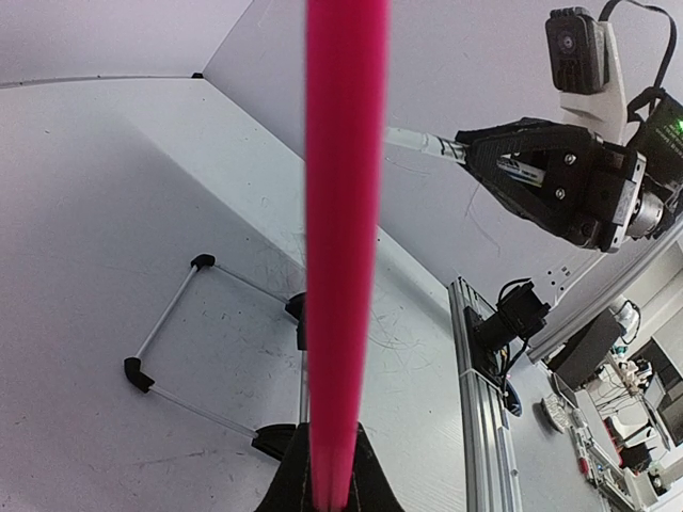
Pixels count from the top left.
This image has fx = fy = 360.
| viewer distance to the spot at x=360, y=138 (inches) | 1.4 |
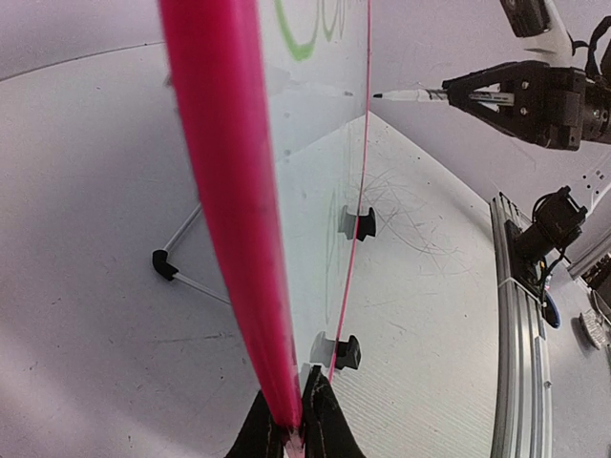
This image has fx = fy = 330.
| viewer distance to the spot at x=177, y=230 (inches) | 10.2 |
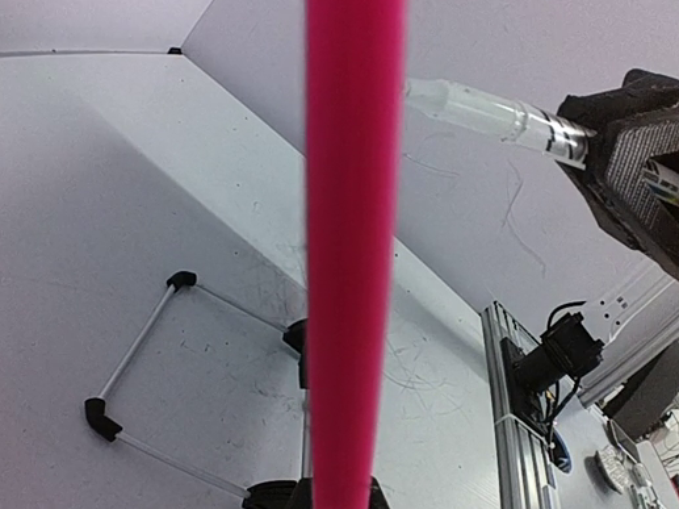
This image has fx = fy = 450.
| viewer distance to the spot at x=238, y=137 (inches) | 23.9 |
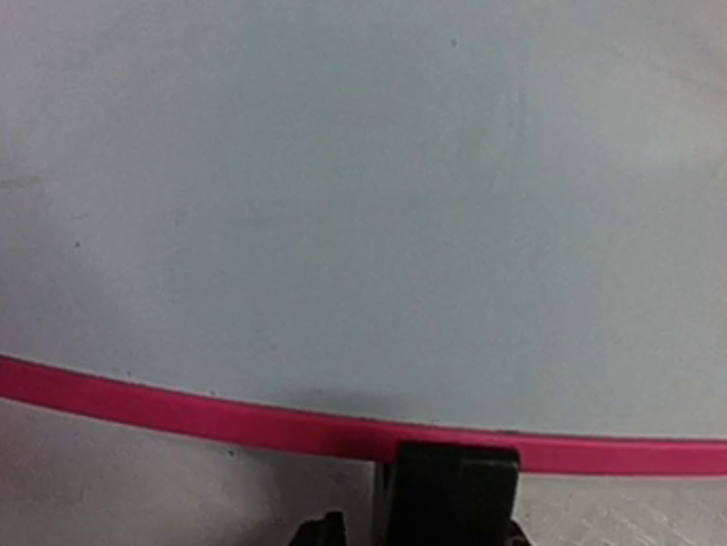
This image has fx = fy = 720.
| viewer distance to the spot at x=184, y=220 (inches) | 3.6 |
